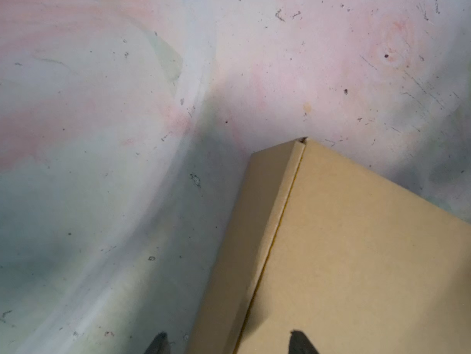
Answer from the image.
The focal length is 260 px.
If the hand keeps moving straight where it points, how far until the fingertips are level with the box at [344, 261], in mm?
31 millimetres
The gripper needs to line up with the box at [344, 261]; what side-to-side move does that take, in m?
right: 0.054 metres
